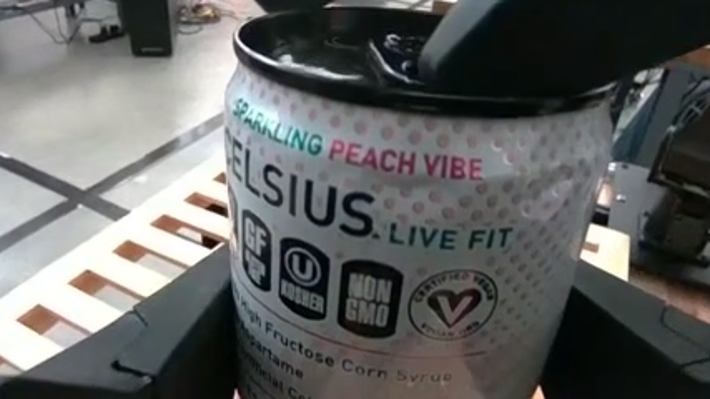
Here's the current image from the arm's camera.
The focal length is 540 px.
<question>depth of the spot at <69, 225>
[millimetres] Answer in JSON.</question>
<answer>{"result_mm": 1874}</answer>
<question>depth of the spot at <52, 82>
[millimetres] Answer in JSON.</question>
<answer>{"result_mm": 2819}</answer>
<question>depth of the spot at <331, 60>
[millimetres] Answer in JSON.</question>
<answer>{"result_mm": 83}</answer>
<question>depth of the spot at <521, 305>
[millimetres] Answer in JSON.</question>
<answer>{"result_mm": 68}</answer>
